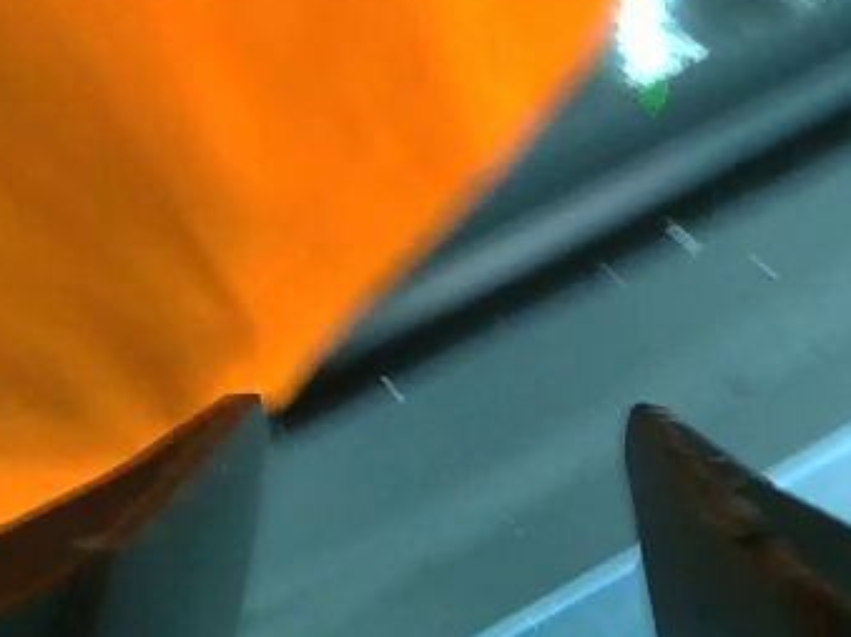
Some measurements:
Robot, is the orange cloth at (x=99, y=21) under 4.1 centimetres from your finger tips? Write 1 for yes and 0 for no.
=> 0
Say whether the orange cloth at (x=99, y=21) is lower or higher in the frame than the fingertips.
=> higher
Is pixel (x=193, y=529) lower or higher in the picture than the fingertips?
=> lower
